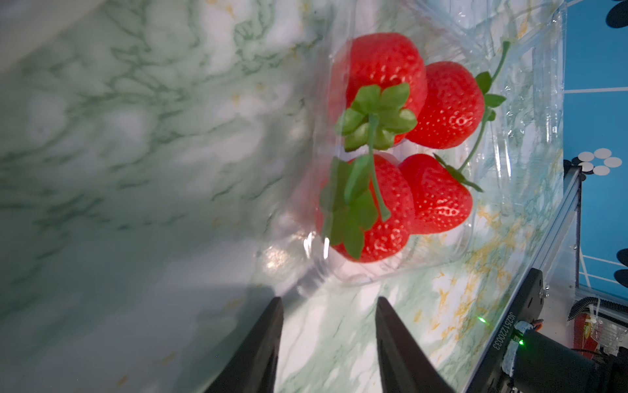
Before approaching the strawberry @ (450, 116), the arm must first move 0.054 meters right and 0.070 meters up.
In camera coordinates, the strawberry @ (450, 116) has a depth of 0.093 meters.
